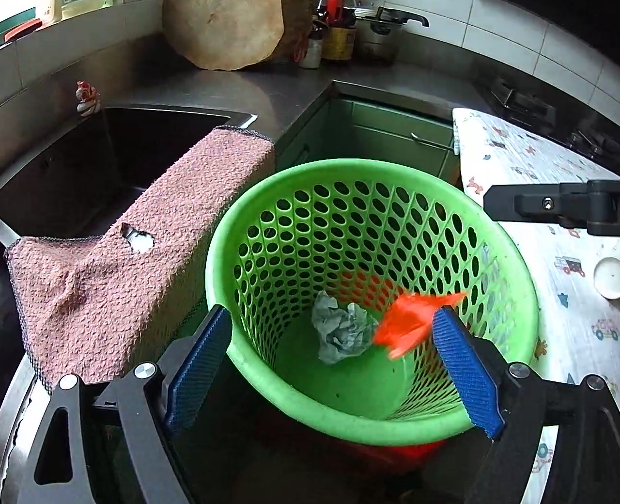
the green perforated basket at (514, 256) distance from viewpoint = 22 cm
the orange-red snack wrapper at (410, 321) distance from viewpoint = 27 cm
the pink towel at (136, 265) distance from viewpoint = 22 cm
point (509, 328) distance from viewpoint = 20 cm
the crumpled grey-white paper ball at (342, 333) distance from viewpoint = 39 cm
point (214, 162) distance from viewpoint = 33 cm
